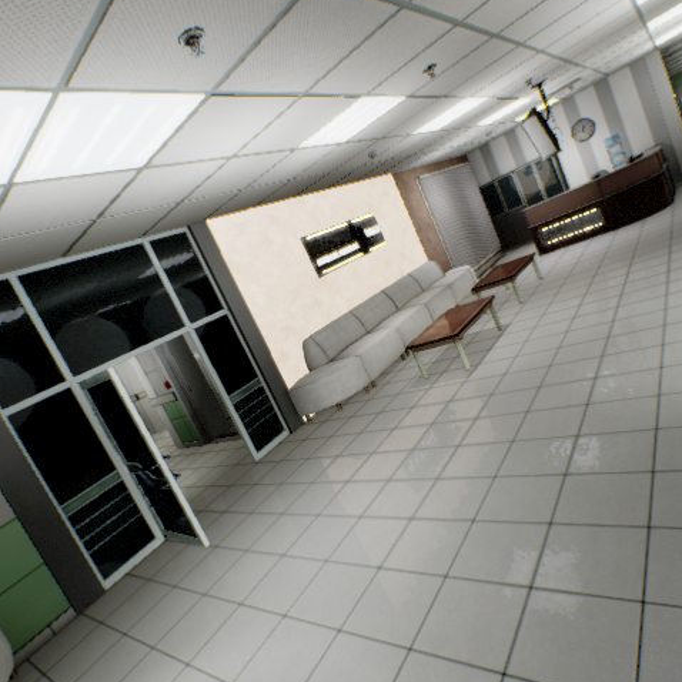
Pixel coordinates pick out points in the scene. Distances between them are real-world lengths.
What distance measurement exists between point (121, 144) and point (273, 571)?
332 cm

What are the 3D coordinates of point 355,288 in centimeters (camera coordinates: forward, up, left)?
(870, 98, -27)

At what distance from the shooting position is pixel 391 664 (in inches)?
92.1

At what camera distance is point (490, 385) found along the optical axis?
17.1ft

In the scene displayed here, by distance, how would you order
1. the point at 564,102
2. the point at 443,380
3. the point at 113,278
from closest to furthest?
the point at 113,278, the point at 443,380, the point at 564,102

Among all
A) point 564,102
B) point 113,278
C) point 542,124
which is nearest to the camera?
point 113,278

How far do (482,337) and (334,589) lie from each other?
491 centimetres

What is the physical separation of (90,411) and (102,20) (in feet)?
12.9

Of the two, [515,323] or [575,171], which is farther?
[575,171]

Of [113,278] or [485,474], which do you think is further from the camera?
[113,278]

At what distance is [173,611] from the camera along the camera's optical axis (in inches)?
142

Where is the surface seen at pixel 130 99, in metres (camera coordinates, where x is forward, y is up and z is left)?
(2.56, 1.38, 1.20)

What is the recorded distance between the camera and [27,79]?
201 cm

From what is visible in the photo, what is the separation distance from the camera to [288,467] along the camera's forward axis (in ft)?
18.0

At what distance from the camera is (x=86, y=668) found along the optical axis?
3380mm

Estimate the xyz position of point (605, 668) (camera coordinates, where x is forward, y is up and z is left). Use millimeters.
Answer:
(1916, -1344, -1080)

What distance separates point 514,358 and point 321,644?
4.05 m

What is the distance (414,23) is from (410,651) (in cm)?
408

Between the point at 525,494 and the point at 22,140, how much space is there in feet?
12.4

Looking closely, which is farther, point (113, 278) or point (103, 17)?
point (113, 278)

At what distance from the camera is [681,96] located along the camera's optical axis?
25086 millimetres

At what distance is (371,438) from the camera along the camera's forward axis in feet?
17.1

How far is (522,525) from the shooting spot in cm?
289
